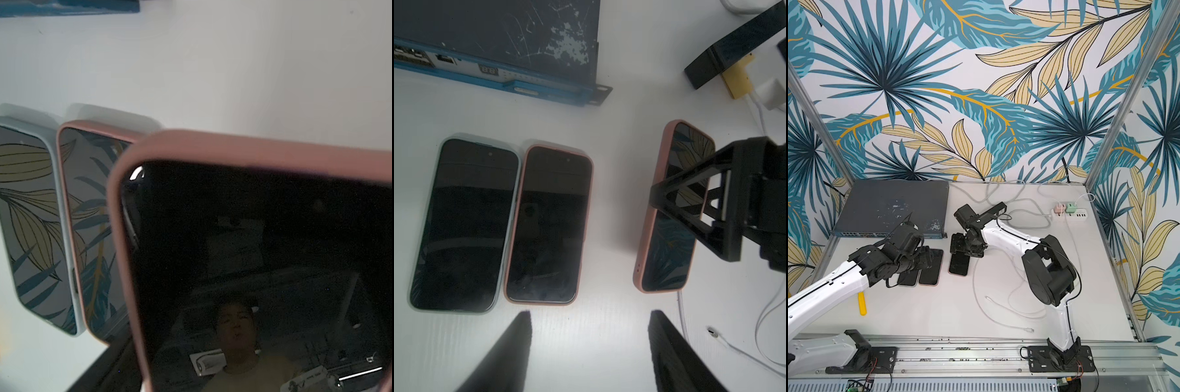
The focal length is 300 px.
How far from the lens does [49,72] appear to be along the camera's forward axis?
199 millimetres

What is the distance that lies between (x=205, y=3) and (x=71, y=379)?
316 millimetres

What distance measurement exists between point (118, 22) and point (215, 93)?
0.204 ft

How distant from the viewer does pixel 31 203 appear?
238 millimetres

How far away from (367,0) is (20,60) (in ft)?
0.66

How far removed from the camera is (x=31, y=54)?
7.95 inches

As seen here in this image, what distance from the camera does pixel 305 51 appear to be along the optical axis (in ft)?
0.36

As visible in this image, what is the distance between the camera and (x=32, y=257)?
26.2cm

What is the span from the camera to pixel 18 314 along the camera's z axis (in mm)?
328

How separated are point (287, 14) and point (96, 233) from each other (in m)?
0.16

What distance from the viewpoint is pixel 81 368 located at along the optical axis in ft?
0.99

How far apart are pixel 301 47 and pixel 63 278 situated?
0.22 metres

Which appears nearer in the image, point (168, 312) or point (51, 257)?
point (168, 312)

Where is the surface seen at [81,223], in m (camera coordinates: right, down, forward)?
(-0.068, 0.015, 0.215)

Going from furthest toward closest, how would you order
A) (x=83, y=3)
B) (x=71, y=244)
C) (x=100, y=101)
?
1. (x=71, y=244)
2. (x=100, y=101)
3. (x=83, y=3)

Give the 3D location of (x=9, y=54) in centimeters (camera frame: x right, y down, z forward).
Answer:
(-11.2, -8.3, 21.3)

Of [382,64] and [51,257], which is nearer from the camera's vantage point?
[382,64]

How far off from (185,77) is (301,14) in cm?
6.1

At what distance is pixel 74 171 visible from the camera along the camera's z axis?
201mm

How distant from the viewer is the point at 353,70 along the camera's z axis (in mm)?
103

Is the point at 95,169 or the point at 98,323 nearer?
the point at 95,169

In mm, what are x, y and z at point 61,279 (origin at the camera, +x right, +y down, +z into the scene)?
(-92, 54, 251)

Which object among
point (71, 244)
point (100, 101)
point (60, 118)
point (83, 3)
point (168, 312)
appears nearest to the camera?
point (168, 312)
